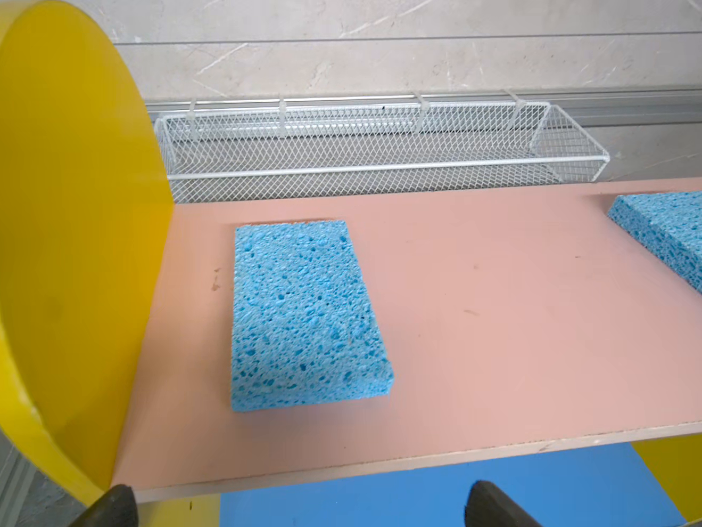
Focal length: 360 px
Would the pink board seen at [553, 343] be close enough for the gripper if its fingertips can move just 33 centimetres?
yep
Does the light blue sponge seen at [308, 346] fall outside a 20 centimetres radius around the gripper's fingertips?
nope
